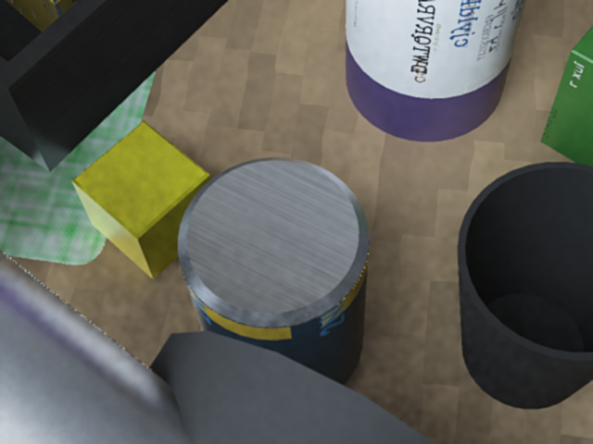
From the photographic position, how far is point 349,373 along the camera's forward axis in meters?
0.442

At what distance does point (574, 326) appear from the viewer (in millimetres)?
457

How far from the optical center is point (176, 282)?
18.93 inches

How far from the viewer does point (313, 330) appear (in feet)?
1.197

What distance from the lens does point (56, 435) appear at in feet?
0.658

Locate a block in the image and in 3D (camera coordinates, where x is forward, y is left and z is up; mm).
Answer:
(141, 196), at (451, 73, 12)

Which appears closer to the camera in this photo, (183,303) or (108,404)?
(108,404)

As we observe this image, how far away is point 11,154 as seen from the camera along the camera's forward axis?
1.709 feet

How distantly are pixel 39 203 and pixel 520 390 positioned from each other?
0.862 feet

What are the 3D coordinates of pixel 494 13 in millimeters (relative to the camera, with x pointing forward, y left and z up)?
(432, -89, 94)

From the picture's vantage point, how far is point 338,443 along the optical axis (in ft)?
0.709

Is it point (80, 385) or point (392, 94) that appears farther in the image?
point (392, 94)

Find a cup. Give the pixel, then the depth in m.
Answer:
(529,285), 0.460 m

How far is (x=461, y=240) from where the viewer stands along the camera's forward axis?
37.4 cm

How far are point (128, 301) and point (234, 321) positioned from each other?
136 millimetres

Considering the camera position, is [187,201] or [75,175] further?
[75,175]

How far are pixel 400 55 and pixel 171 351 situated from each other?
0.814 ft

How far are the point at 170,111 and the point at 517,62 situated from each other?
0.196 metres

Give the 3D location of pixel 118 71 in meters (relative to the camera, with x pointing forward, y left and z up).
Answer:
(0.515, 0.095, 0.081)
